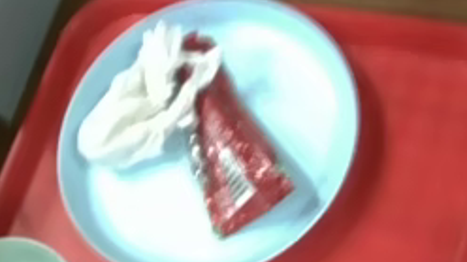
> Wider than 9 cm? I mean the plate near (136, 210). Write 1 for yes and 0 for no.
1
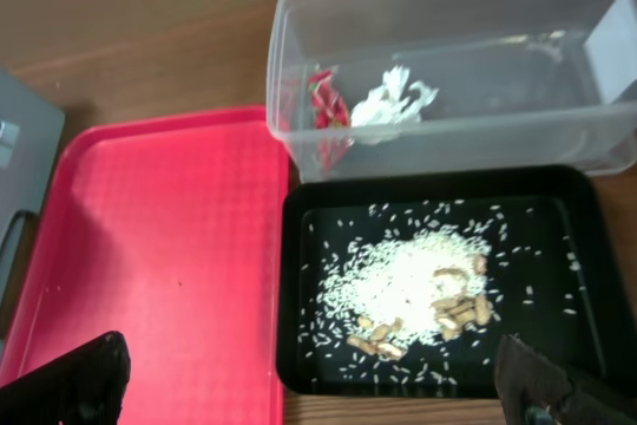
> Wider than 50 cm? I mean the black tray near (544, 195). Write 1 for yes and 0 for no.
0
